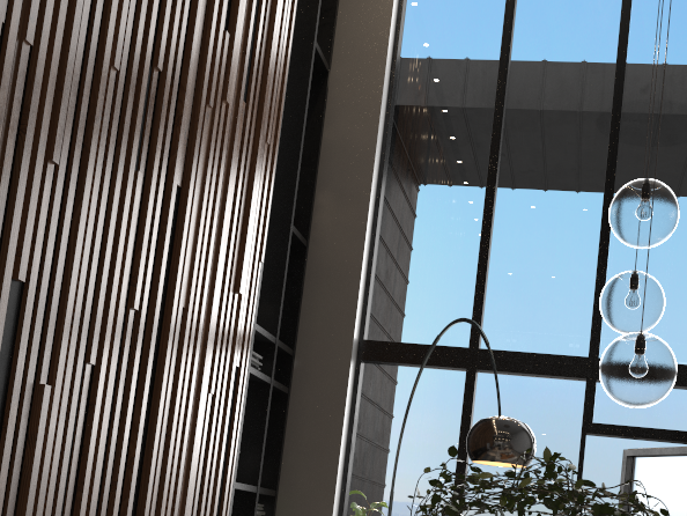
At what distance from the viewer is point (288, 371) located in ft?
24.1

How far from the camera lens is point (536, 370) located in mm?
7150

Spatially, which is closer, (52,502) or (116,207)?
(52,502)

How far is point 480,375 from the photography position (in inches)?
289

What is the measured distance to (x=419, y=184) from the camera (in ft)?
25.8

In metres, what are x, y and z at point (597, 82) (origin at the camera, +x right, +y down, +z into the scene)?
(1.89, -1.29, 7.77)

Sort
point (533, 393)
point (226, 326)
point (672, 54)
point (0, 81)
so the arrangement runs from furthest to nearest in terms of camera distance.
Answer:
point (672, 54) > point (533, 393) > point (226, 326) > point (0, 81)

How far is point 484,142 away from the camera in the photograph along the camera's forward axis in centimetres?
783

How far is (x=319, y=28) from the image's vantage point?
26.4ft

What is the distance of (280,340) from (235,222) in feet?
6.47

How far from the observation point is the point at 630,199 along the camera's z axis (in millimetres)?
3465

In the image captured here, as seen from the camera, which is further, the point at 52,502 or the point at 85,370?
the point at 85,370

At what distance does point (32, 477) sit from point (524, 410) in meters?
4.33

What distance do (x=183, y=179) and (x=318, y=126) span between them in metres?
2.99

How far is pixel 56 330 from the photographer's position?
3.84 meters

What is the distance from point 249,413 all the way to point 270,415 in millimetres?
447

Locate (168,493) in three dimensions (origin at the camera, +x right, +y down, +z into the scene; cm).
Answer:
(-85, 114, 485)

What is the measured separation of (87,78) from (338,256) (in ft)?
12.2

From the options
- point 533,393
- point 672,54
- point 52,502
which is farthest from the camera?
point 672,54

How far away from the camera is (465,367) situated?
7272 millimetres

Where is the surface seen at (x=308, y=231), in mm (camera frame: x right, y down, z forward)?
(-257, -181, 7606)

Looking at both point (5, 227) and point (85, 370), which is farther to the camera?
point (85, 370)

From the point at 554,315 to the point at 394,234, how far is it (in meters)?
1.36
